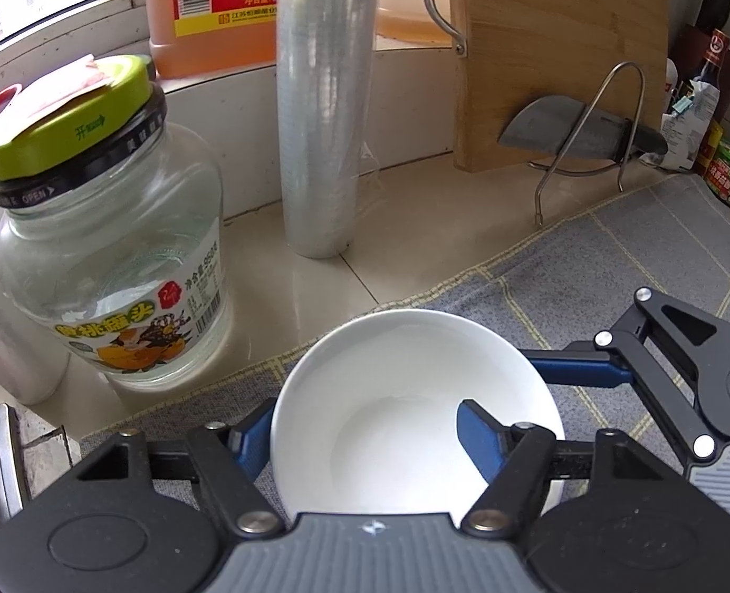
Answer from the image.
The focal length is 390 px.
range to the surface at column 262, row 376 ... 20cm
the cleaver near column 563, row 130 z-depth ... 25cm
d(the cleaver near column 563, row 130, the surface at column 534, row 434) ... 25cm
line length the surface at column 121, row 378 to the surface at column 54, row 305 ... 7cm
